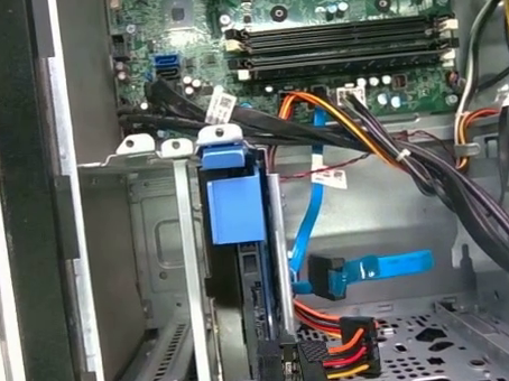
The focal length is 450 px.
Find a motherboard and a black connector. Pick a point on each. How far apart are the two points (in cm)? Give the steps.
Motherboard: at (255, 7), depth ≈ 31.4 cm
Black connector: at (351, 325), depth ≈ 19.2 cm
Offset in the image plane ≈ 19.3 cm
Depth offset = 31.4 − 19.2 = 12.2 cm
Distance = √(offset in the image plane² + depth offset²) = √(19.3² + 12.2²) = 22.8 cm
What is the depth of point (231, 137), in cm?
17.6
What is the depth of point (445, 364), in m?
0.250
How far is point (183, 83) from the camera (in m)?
0.312
